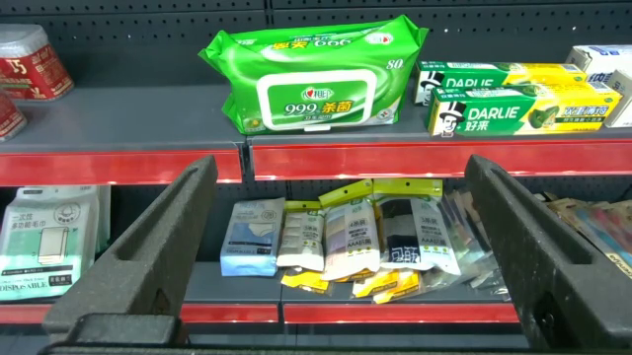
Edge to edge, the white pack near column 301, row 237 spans 90 millimetres.
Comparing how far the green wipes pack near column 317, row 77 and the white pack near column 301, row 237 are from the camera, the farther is the white pack.
